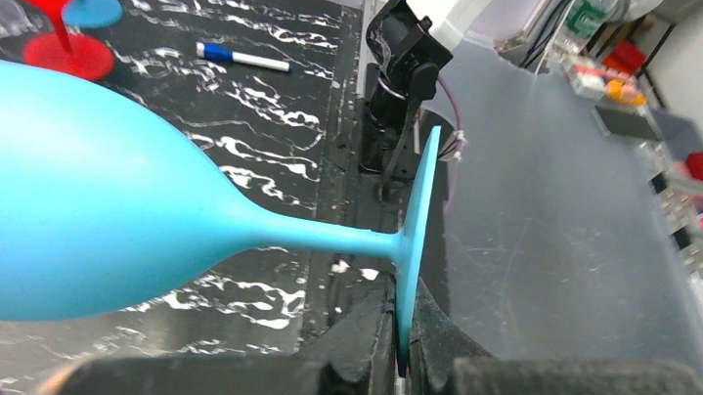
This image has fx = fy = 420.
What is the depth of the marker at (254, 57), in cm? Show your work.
Real size: about 10.8 cm
Endpoints: (197, 49), (289, 63)
Size in pixels = sqrt((289 - 197)^2 + (63 - 49)^2) = 93 px
Distance = focal length * real size / size in pixels = 420 * 10.8 / 93 = 48.8 cm
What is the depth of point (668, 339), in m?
0.533
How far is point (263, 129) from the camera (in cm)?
48.2
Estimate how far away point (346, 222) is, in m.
0.457
